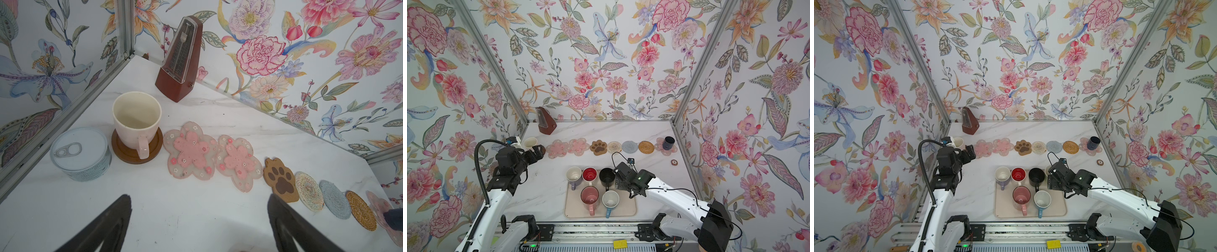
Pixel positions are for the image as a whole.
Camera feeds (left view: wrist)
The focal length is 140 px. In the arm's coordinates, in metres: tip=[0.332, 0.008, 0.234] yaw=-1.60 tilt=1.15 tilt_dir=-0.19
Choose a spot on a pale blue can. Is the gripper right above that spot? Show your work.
Pale blue can: at (80, 154)
Going straight down, the gripper lands at: (157, 226)
Gap right in the image ≈ -0.145 m
Gap up in the image ≈ 0.085 m
Image right, in the arm's axes = (cos(yaw), sin(yaw)) = (cos(-1.60), sin(-1.60)) = (-0.029, -1.000)
Image up, in the arm's axes = (-sin(yaw), cos(yaw)) = (1.000, -0.029)
Move = gap right · image right + gap up · image up = -0.145 · (-0.029, -1.000) + 0.085 · (1.000, -0.029) = (0.089, 0.143) m
New position = tip + move = (0.332, 0.008) + (0.089, 0.143) = (0.421, 0.151) m
Distance to move = √(0.089² + 0.143²) = 0.168 m
Lined up (within 0.02 m)? 0.168 ≥ 0.02, so no
